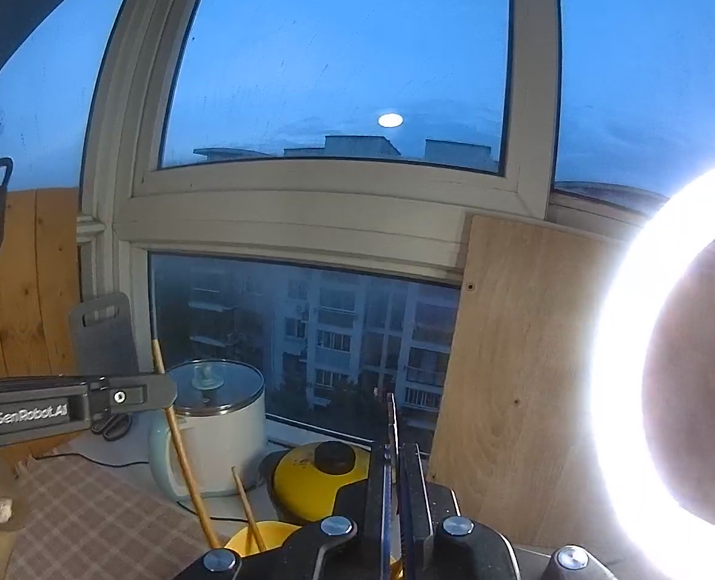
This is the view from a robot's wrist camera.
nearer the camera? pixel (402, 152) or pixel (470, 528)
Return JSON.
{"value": "pixel (470, 528)"}
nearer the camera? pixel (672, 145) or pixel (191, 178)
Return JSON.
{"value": "pixel (672, 145)"}
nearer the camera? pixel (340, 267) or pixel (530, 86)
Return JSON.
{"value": "pixel (530, 86)"}
